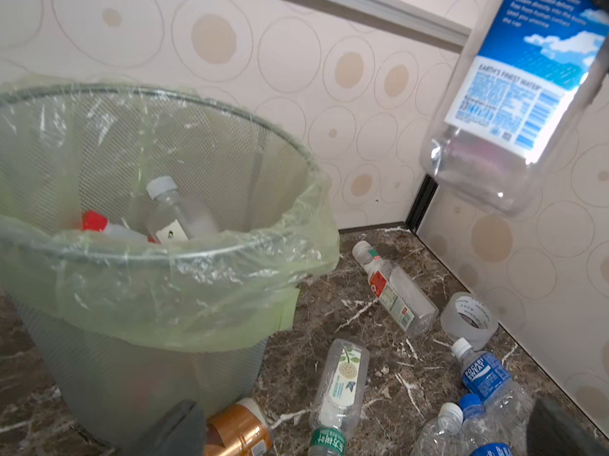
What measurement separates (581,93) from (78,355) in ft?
1.128

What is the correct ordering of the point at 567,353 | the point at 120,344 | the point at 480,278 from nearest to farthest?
1. the point at 120,344
2. the point at 567,353
3. the point at 480,278

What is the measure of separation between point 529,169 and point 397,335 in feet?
1.584

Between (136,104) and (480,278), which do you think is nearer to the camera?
(136,104)

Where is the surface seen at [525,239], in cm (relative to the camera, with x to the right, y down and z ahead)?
(47.1, 2.2, 62.4)

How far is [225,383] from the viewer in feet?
1.151

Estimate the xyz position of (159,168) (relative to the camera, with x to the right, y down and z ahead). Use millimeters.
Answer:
(-164, -65, 423)

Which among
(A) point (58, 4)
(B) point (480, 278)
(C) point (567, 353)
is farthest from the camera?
(B) point (480, 278)

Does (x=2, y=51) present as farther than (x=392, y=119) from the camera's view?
No

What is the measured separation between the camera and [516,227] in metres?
0.641

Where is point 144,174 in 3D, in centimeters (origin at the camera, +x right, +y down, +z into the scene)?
(-17.8, -5.7, 41.8)

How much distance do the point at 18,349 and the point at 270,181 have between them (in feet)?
1.139

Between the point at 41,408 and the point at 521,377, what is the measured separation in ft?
2.216

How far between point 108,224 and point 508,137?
0.391m

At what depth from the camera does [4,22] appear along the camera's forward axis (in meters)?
0.408

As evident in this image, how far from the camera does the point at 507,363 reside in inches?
21.39

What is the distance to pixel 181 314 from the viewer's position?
0.672 feet

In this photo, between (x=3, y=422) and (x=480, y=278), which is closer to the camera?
(x=3, y=422)

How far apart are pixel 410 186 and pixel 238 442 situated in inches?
26.32

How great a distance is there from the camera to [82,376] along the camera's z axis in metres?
0.294

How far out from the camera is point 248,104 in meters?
0.555

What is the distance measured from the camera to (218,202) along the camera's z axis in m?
0.447

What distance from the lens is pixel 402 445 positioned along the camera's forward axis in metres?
0.415
